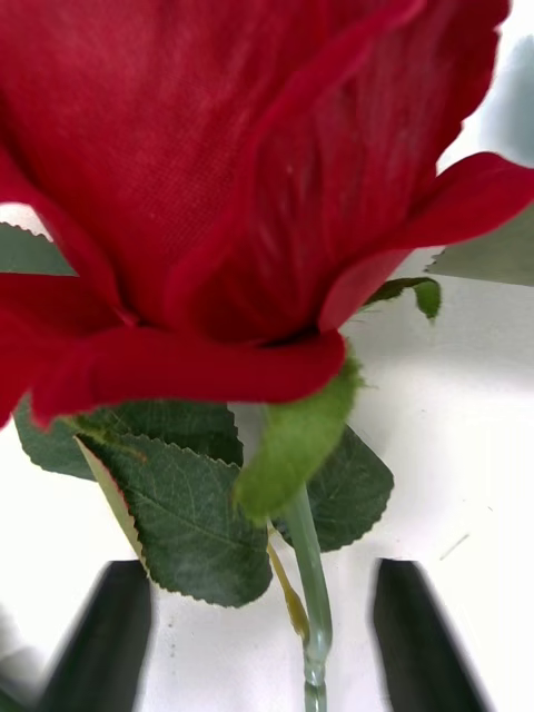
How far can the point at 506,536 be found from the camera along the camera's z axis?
0.130 m

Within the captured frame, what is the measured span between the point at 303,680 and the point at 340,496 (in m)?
0.067

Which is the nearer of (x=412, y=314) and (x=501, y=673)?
(x=412, y=314)

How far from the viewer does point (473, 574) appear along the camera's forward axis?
0.131 m

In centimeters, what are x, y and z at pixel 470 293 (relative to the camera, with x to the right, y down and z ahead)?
(5.3, -1.6, 11.2)

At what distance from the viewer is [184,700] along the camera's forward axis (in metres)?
0.124

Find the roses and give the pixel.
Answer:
[223,167]

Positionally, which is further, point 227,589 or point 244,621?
point 244,621

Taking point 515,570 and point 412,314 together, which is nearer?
point 412,314

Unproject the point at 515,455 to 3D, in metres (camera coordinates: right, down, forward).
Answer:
(0.072, 0.029, 0.124)

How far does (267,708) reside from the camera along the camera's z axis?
130mm

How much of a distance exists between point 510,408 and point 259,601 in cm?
8.8

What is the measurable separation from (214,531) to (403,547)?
6.4 cm

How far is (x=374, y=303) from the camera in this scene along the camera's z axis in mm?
108

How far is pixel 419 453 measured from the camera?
4.69 inches

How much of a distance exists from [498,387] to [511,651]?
9.2cm

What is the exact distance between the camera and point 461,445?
0.396 feet

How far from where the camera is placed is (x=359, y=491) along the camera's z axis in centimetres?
11.0
